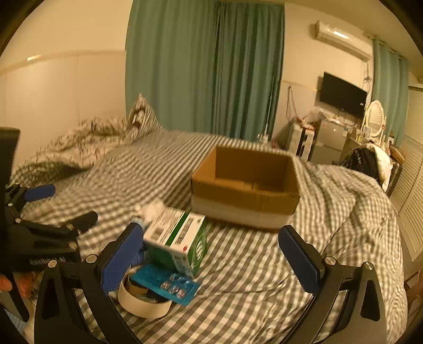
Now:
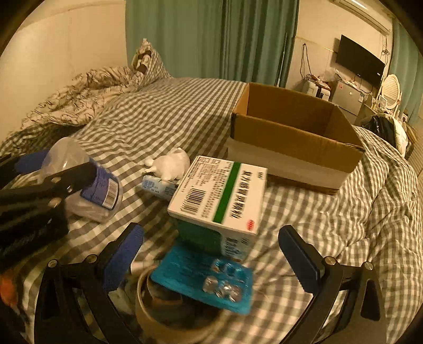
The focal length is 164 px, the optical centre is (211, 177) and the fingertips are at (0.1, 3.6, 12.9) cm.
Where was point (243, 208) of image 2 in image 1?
[183, 238]
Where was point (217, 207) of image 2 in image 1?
[169, 238]
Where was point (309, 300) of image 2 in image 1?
[243, 310]
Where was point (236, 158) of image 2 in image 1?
[197, 208]
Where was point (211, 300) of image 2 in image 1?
[164, 294]
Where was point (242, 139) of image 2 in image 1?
[199, 195]
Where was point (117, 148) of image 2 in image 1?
[115, 195]
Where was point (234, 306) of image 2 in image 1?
[178, 300]
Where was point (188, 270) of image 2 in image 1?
[154, 276]
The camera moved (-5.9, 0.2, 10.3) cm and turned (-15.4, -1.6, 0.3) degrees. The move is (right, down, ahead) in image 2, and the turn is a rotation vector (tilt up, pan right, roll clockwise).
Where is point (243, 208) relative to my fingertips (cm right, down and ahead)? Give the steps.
Match in image 1: (183, 238)
Lens distortion: small
Corrected for the turn = (183, 238) rotated by (15.4, 1.6, -0.3) degrees = (189, 191)
Disparity in x = 189 − 243 = -54 px
Pixels from centre = 189 − 211 = -22 px
Depth = (focal length × move right − pixels from centre × move ahead) ÷ disparity = (164 × (-5.9) − (-22) × 10.3) ÷ (-54) = (-967.6 − (-226.6)) ÷ (-54) = -741 ÷ (-54) = 13.7 cm
Right of the camera = (x − centre x) × depth ÷ focal length = (243 − 211) × 13.7 ÷ 164 = 2.7 cm
Down from the camera = (y − centre y) × depth ÷ focal length = (208 − 177) × 13.7 ÷ 164 = 2.6 cm
From the fingertips = (right, down, depth) − fingertips = (2.7, 2.6, 13.7) − (0.1, 3.6, 12.9) = (2.6, -1.0, 0.8) cm
Between the fingers? maybe
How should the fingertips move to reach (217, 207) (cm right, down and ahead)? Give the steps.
Match in image 1: (169, 238)
Lens distortion: too large to triangulate
Depth ≈ 13.3 cm
Right of the camera = (x − centre x) × depth ÷ focal length = (217 − 211) × 13.3 ÷ 164 = 0.5 cm
Down from the camera = (y − centre y) × depth ÷ focal length = (207 − 177) × 13.3 ÷ 164 = 2.4 cm
From the fingertips = (right, down, depth) − fingertips = (0.5, 2.4, 13.3) − (0.1, 3.6, 12.9) = (0.4, -1.2, 0.4) cm
Between the fingers? maybe
